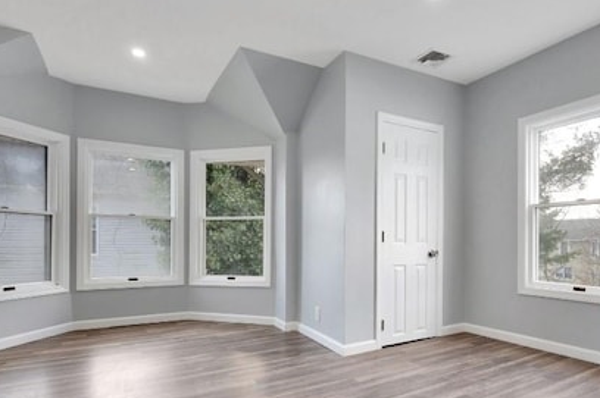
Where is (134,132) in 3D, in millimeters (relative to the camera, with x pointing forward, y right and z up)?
(4923, -1948, 761)

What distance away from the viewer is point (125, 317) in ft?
15.2

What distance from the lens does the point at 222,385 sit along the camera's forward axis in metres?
2.63

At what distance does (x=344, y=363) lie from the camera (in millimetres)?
2977

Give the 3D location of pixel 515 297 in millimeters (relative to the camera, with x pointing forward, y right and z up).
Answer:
(3374, 2163, -985)

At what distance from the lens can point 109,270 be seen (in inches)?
185

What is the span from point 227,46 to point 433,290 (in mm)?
3104

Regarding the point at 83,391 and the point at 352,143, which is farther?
the point at 352,143

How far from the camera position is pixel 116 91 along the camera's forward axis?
4.90 meters

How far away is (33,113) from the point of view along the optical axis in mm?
4304

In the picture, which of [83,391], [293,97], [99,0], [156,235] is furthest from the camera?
[156,235]

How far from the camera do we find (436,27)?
309 centimetres

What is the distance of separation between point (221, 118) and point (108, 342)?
2854 millimetres

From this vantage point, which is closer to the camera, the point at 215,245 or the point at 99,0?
the point at 99,0

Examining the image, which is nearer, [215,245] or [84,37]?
[84,37]

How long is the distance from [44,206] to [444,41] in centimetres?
442

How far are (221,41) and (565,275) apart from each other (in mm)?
3746

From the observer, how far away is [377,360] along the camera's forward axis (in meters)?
3.01

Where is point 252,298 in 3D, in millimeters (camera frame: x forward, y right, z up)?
(4631, -561, -1267)

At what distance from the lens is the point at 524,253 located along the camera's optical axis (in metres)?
3.32

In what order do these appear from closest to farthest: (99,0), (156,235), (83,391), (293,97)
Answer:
(83,391) → (99,0) → (293,97) → (156,235)

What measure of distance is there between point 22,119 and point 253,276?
2826mm

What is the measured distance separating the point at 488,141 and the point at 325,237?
203cm
